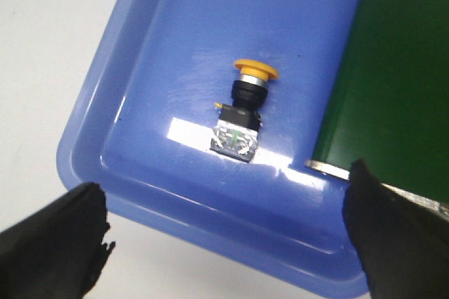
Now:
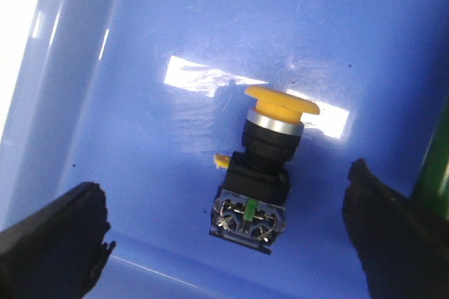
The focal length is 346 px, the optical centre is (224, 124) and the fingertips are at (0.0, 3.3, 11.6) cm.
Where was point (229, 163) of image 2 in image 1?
[223, 105]
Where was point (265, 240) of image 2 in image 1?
[245, 153]
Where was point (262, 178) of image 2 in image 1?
[243, 112]
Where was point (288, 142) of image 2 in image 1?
[260, 91]
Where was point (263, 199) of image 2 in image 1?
[244, 125]
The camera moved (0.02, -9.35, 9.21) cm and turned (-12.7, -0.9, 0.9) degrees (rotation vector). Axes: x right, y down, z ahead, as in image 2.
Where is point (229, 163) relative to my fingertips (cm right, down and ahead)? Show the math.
In image 1: (223, 105)
Lens distortion: small
Corrected for the turn = (223, 105) rotated by (12.7, 0.9, -0.9) degrees = (228, 26)
Shift in y = 26 - 163 = -137 px
Pixels from centre = 26 - 124 = -98 px
Depth = (focal length × move down - pixels from centre × move ahead) / shift = (346 × (-9.35) - (-98) × 9.21) / (-137) = (-3235.1 - (-902.58)) / (-137) = -2332.52 / (-137) = 17.0 cm
Right of the camera = (x - centre x) × depth / focal length = (229 - 224) × 17.0 / 346 = 0.2 cm
Down from the camera = (y - centre y) × depth / focal length = (163 - 124) × 17.0 / 346 = 1.9 cm
From the fingertips = (right, down, depth) - fingertips = (0.2, 1.9, 17.0) - (0.0, 3.3, 11.6) = (0.2, -1.4, 5.4) cm
Between the fingers? no
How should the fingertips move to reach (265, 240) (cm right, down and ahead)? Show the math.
In image 1: (245, 153)
Lens distortion: small
Corrected for the turn = (245, 153) rotated by (12.7, 0.9, -0.9) degrees = (250, 76)
Shift in y = 76 - 240 = -164 px
Pixels from centre = 76 - 124 = -48 px
Depth = (focal length × move down - pixels from centre × move ahead) / shift = (346 × (-9.35) - (-48) × 9.21) / (-164) = (-3235.1 - (-442.08)) / (-164) = -2793.02 / (-164) = 17.0 cm
Right of the camera = (x - centre x) × depth / focal length = (265 - 224) × 17.0 / 346 = 2.0 cm
Down from the camera = (y - centre y) × depth / focal length = (240 - 124) × 17.0 / 346 = 5.7 cm
From the fingertips = (right, down, depth) - fingertips = (2.0, 5.7, 17.0) - (0.0, 3.3, 11.6) = (2.0, 2.4, 5.4) cm
Between the fingers? no
